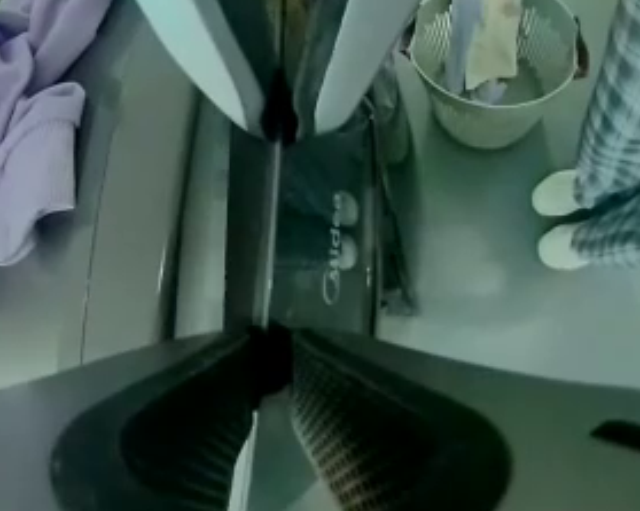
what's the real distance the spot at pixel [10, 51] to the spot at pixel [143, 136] 124 mm
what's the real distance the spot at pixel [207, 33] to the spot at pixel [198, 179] 58 mm
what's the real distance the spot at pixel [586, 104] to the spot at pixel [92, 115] 1127 mm
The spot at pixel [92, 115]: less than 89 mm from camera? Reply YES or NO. NO
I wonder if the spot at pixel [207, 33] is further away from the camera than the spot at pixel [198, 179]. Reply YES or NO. NO
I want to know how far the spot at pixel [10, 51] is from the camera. About 129 mm.
